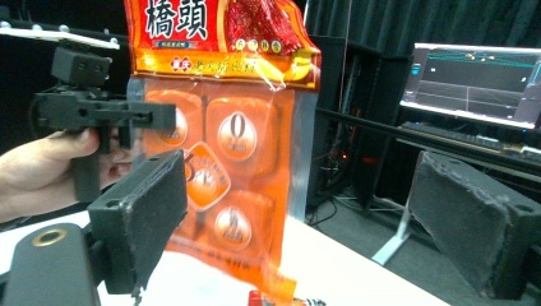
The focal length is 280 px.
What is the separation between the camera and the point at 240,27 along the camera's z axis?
8.44 inches

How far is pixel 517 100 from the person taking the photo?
1.282m

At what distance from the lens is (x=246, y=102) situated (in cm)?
21.5

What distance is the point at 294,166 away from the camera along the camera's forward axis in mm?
225

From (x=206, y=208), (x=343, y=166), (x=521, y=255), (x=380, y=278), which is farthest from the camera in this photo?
(x=343, y=166)

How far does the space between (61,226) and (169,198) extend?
27 millimetres

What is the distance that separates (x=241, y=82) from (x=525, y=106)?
1.600 metres

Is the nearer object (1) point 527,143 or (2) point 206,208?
(2) point 206,208

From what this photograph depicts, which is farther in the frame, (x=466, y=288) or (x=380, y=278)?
(x=466, y=288)

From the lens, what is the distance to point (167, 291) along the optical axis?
40.4 centimetres

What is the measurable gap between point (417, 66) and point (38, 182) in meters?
1.706

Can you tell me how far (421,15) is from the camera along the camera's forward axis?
1.838m

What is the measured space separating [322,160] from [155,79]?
5.686 ft

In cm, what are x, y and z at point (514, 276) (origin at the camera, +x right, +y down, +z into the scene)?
(5.5, 2.8, 6.2)

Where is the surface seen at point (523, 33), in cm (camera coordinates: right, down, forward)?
(141.1, -66.1, 153.6)

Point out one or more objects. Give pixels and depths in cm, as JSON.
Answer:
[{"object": "lit monitor", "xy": [472, 82], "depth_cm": 137.9}, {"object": "bag", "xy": [230, 139], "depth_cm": 22.3}]

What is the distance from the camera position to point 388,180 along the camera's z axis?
2.091 meters

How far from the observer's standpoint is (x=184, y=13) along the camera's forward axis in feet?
0.737
